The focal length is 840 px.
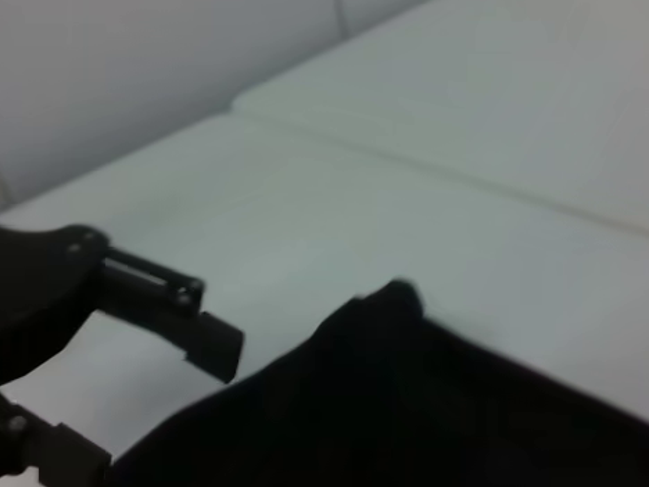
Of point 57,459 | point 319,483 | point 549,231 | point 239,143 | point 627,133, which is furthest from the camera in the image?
point 239,143

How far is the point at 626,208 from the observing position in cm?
48.7

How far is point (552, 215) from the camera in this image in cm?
50.0

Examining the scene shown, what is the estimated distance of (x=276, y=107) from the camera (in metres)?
0.778

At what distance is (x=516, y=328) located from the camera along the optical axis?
16.46 inches

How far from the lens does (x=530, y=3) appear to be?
84.7 cm

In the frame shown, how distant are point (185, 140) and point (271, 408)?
420 millimetres

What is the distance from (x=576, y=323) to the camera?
41.1 centimetres

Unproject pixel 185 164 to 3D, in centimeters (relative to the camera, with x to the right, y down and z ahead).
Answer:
(-11.9, -6.7, 71.3)

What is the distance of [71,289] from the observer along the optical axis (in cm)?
28.5

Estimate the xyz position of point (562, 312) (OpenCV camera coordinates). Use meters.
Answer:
(0.117, 0.034, 0.421)

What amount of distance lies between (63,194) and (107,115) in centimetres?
12.4

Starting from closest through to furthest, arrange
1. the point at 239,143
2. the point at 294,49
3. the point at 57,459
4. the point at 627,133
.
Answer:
1. the point at 57,459
2. the point at 627,133
3. the point at 239,143
4. the point at 294,49

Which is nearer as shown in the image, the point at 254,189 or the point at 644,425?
the point at 644,425

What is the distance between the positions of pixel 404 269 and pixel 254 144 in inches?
10.50

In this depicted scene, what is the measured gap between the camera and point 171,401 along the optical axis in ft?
1.412

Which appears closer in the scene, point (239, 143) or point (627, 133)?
point (627, 133)

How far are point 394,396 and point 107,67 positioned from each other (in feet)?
1.737

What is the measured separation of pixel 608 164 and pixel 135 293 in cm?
34.4

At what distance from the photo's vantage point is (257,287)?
1.668ft

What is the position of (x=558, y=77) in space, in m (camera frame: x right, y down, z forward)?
(0.183, -0.131, 0.673)

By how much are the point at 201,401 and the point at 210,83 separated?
51.1cm
